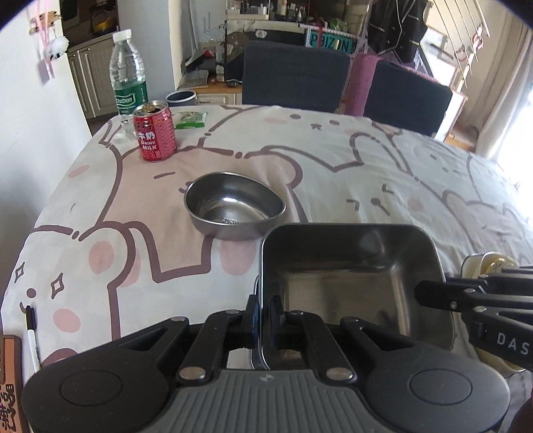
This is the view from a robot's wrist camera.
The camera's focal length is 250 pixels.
### Is the steel bowl near (228, 206) thinner than 26 centimeters across? Return JSON.
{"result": true}

### What camera-frame translation would place the green packet near (186, 119) exactly where the steel bowl near (228, 206) is (left/right, up/down, forward/back)? Report lengths in centimeters. Count right and down and forward as positive. Return JSON.
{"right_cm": 12, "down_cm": 21, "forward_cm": -13}

